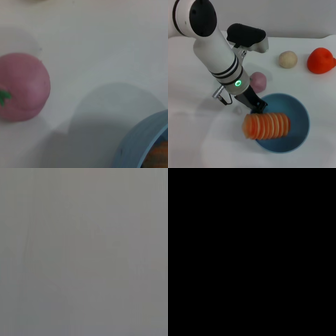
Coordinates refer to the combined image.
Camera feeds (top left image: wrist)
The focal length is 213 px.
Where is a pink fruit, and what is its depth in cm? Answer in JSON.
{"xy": [17, 85], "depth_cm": 17.8}
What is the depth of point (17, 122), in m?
0.217
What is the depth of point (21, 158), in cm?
21.1
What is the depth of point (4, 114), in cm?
19.0
